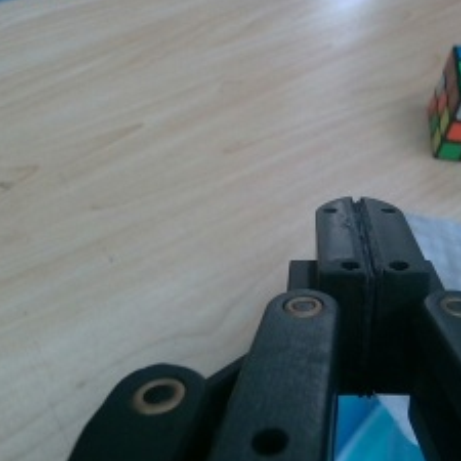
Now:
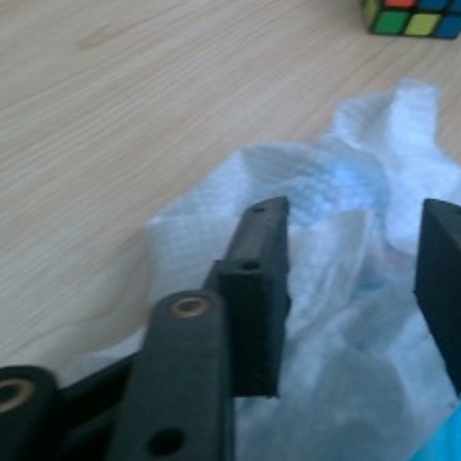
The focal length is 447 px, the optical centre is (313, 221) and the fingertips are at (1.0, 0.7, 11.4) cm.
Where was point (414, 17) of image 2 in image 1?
out of view
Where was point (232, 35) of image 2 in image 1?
[328, 151]
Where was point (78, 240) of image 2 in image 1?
[200, 280]
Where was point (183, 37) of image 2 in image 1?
[293, 150]
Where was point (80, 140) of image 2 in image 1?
[212, 213]
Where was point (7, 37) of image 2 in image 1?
[180, 142]
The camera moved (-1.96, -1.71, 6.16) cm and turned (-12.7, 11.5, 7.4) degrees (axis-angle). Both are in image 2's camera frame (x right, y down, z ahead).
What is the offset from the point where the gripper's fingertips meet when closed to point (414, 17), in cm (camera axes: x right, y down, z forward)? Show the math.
Same point in image 1: out of view, so can't triangulate
Depth ≈ 24.2 cm
Right of the camera ≈ 5.5 cm
Down from the camera ≈ -11.2 cm
Offset = (right, down, depth) − fingertips = (5.5, -11.2, 24.2) − (1.0, 0.7, 11.4) = (4.5, -11.9, 12.8) cm
If I closed now, would that point be between the fingertips? no
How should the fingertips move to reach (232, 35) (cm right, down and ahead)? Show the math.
Same point in image 1: (328, 151)
Lens distortion: small
Without the rotation = (328, 151) rotated by (12.7, -11.5, -7.4) degrees = (219, 46)
Parallax in x = 219 − 232 = -13 px
Pixels from centre = 219 − 313 = -94 px
Depth = (focal length × move right − pixels from centre × move ahead) / parallax = (447 × (-1.96) − (-94) × 6.16) / (-13) = (-876.12 − (-579.04)) / (-13) = -297.08 / (-13) = 22.9 cm
Right of the camera = (x − centre x) × depth / focal length = (232 − 313) × 22.9 / 447 = -4.1 cm
Down from the camera = (y − centre y) × depth / focal length = (35 − 221) × 22.9 / 447 = -9.5 cm
Offset = (right, down, depth) − fingertips = (-4.1, -9.5, 22.9) − (1.0, 0.7, 11.4) = (-5.1, -10.2, 11.5) cm
If I closed now, would that point be between the fingertips? no
